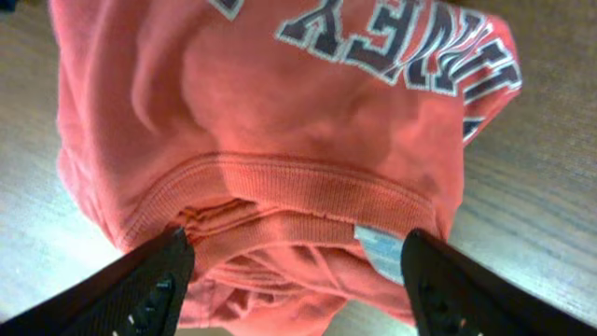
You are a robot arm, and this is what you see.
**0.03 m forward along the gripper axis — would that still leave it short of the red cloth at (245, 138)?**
Yes

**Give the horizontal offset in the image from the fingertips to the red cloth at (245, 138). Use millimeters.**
20 left

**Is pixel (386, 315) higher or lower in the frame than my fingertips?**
Lower

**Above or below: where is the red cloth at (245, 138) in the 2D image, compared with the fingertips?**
Above

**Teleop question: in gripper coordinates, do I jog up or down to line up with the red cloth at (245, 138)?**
up

